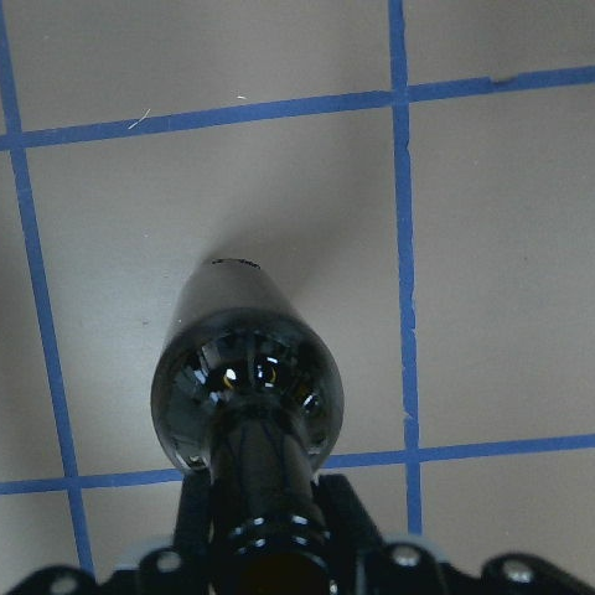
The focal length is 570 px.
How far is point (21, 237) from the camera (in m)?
0.376
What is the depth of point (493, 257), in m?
0.367
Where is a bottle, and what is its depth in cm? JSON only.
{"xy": [247, 384], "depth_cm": 19.4}
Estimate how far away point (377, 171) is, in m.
0.359
